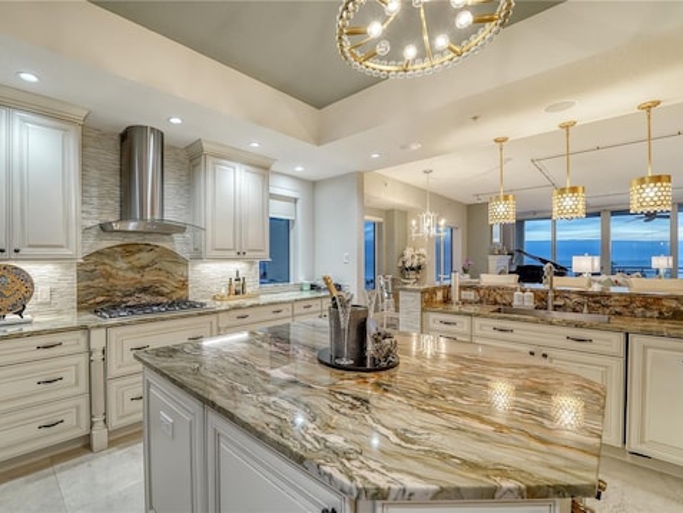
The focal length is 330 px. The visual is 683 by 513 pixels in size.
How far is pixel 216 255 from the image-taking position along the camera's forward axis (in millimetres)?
3350

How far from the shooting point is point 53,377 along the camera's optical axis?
205 centimetres

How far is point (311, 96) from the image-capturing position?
3.15 m

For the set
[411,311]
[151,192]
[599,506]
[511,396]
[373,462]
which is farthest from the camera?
[411,311]

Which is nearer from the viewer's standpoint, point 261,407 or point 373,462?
point 373,462

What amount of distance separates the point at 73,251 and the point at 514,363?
118 inches

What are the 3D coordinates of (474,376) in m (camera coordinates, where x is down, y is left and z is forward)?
(0.47, -0.51, 1.40)

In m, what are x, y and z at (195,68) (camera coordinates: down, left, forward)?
(-1.42, 1.11, 2.38)

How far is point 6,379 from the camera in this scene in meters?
1.86

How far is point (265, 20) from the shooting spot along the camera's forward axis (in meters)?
2.12

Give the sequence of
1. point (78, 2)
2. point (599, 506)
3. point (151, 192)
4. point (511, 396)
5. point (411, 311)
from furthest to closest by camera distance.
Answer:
point (411, 311)
point (151, 192)
point (599, 506)
point (78, 2)
point (511, 396)

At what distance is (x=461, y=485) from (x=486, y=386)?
0.64 m

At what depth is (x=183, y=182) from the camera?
3.38 m

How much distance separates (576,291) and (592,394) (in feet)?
7.24

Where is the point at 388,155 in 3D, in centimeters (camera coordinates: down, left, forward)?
(-115, -49, 389)

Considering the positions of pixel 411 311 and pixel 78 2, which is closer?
pixel 78 2

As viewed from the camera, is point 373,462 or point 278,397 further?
point 278,397

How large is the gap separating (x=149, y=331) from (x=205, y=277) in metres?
1.16

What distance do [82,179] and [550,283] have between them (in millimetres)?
4251

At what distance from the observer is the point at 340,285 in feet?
15.0

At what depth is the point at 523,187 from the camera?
7.42 m

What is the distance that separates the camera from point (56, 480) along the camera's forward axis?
1884 mm

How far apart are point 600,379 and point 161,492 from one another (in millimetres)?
2848
